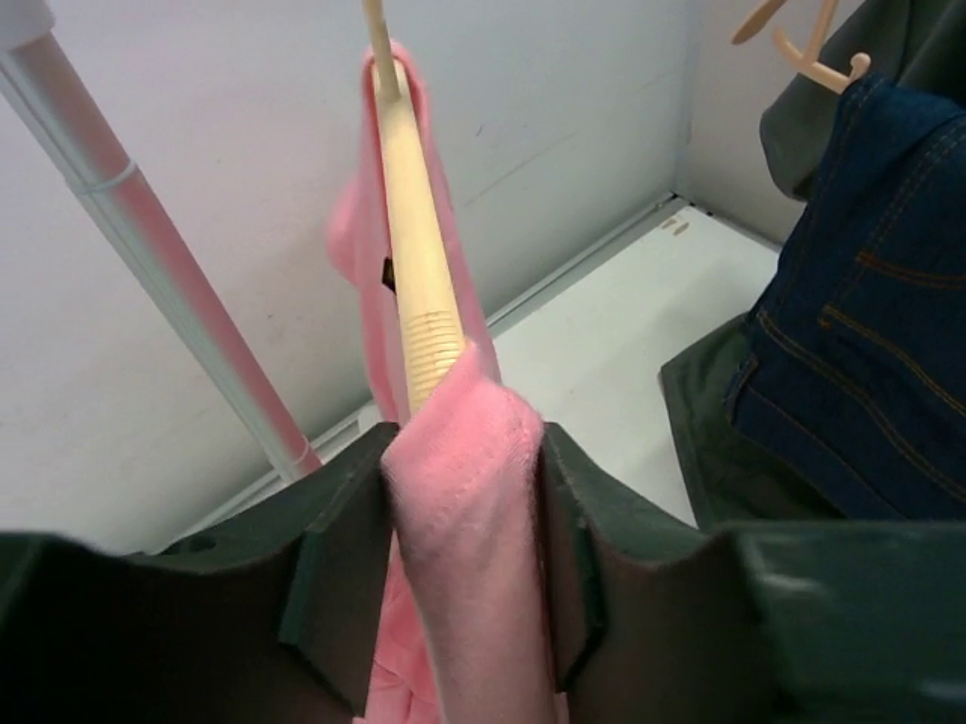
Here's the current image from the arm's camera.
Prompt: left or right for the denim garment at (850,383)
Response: right

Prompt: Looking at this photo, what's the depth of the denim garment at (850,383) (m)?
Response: 0.376

